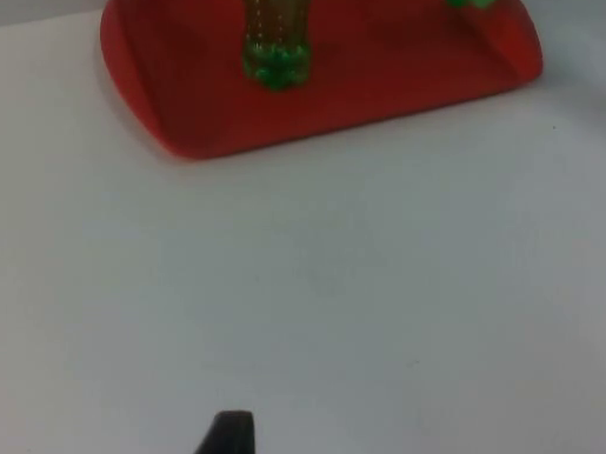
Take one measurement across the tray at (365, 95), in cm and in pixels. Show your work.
True size ≈ 38.5 cm
Edge pixels: (115, 83), (526, 10)
Size in pixels = √((526 − 115)² + (83 − 10)²) = 417 px
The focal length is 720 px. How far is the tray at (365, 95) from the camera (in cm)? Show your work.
Distance from the camera = focal length × true size / size in pixels = 720 × 38.5 / 417 = 66.5 cm
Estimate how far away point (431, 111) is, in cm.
62.8
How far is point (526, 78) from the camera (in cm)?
64.2
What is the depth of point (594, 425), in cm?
43.7
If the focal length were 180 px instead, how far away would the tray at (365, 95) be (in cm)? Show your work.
Distance from the camera = focal length × true size / size in pixels = 180 × 38.5 / 417 = 16.6 cm
